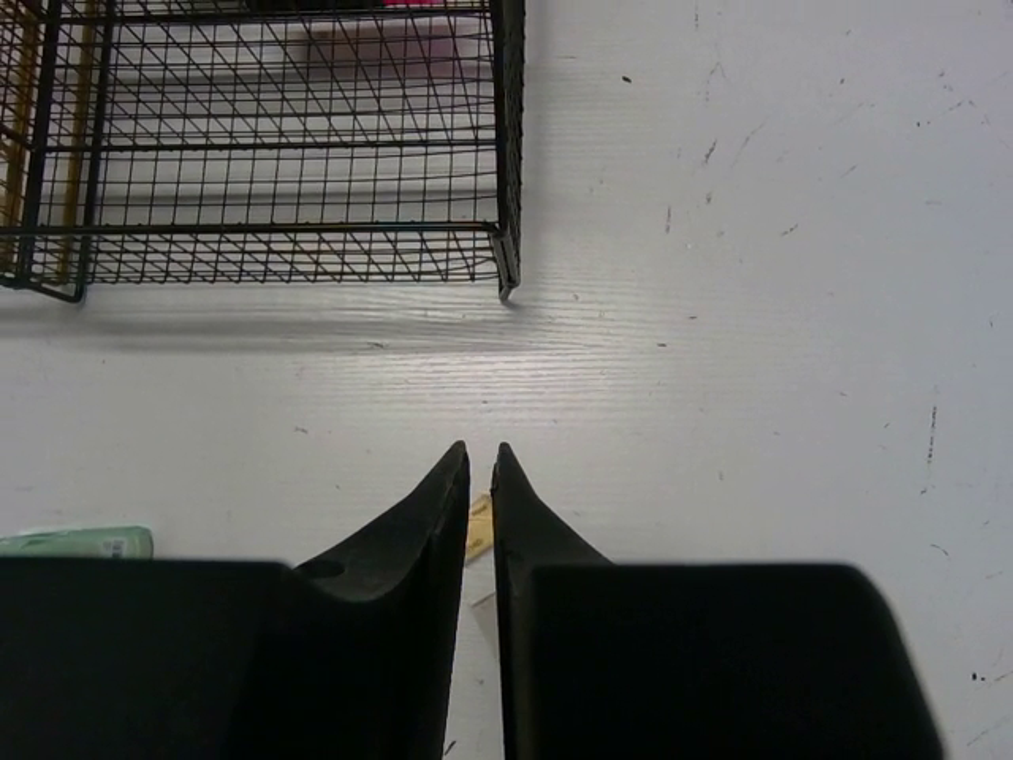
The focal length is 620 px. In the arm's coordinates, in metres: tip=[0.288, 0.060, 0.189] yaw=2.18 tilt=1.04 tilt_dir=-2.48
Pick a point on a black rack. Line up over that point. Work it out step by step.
Black rack: pixel (195, 141)
Going straight down, the gripper lands at: (523, 471)
Error right in the picture ≈ -0.192 m
Error up in the picture ≈ 0.188 m
Picture right, in the arm's axes = (cos(yaw), sin(yaw)) = (cos(2.18), sin(2.18)) = (-0.572, 0.820)
Picture up, in the arm's axes = (-sin(yaw), cos(yaw)) = (-0.820, -0.572)
Move = error right × picture right + error up × picture up = -0.192 × (-0.572, 0.820) + 0.188 × (-0.820, -0.572) = (-0.044, -0.265) m
Target = tip + move = (0.288, 0.060) + (-0.044, -0.265) = (0.244, -0.205) m
Length of the move = √((-0.044)² + (-0.265)²) = 0.269 m
Lined up to begin with (within 0.02 m)? 0.269 ≥ 0.02, so no
